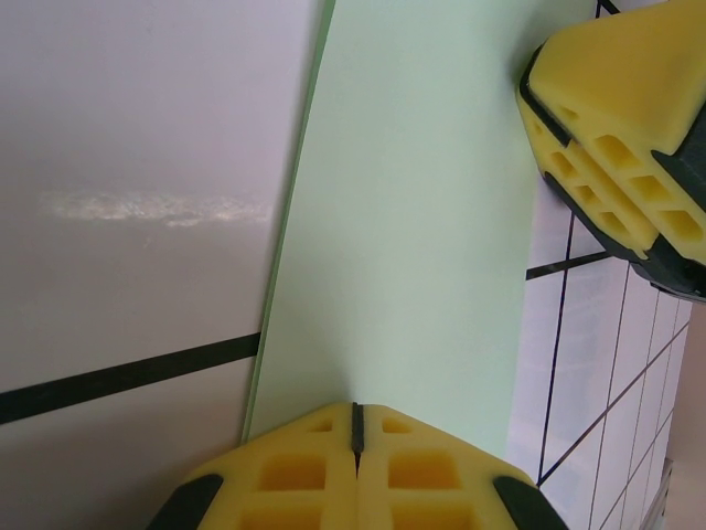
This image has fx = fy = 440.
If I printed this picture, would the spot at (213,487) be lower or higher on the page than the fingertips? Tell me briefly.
In the picture, the spot at (213,487) appears lower than the fingertips.
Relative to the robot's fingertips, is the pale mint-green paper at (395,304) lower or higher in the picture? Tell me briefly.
The pale mint-green paper at (395,304) is higher in the picture.
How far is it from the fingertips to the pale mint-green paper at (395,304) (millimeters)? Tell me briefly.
Close to 28 mm.
